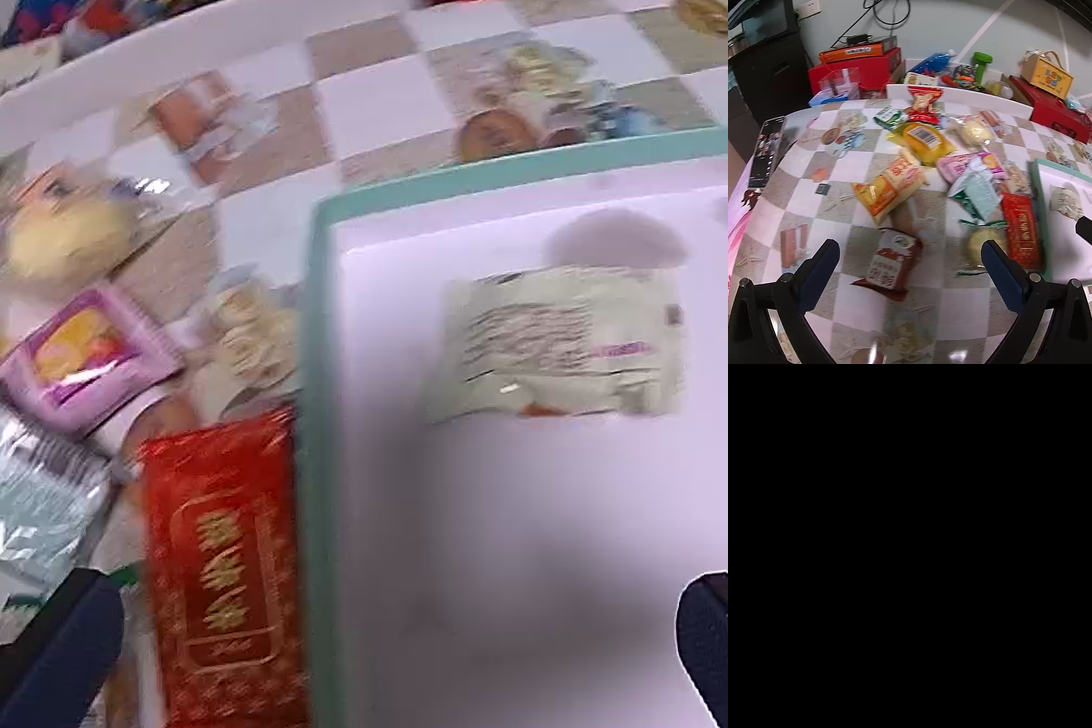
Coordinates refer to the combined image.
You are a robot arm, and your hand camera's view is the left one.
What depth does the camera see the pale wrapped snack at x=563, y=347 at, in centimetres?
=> 21.3 centimetres, roughly.
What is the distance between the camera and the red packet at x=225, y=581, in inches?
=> I'd estimate 8.0 inches.
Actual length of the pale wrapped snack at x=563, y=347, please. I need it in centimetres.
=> About 8.5 centimetres, I think.
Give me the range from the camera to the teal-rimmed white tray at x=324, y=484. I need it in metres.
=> It's about 0.208 metres away.
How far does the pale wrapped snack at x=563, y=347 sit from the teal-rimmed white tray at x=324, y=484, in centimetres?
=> Best guess: 8.9 centimetres.
